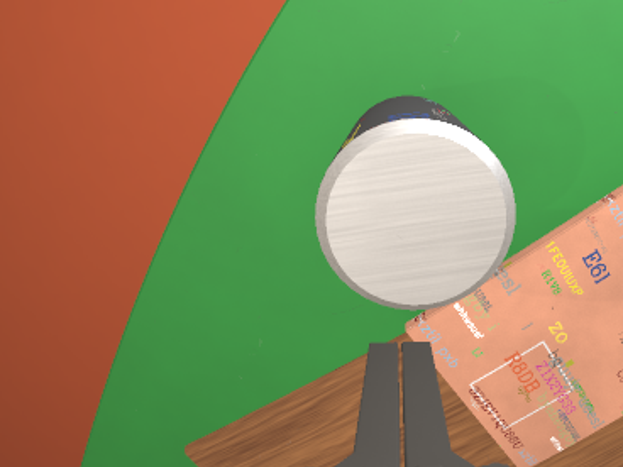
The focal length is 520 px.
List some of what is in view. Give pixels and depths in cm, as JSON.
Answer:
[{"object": "book", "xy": [603, 308], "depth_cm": 27.4}, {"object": "can", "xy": [413, 207], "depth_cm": 15.9}]

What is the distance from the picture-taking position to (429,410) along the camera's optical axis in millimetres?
125

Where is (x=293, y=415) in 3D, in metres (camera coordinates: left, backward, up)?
(0.015, -0.343, -0.125)

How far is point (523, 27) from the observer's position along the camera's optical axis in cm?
24.2

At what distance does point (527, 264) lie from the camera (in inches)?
10.77

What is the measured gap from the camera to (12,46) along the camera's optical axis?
908 millimetres

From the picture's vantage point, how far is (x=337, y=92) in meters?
0.269

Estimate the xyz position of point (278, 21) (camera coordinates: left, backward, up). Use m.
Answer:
(0.021, -0.261, 0.113)

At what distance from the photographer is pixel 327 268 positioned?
30.3 centimetres

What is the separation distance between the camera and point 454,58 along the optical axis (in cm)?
25.4

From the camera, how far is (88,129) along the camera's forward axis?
0.942m
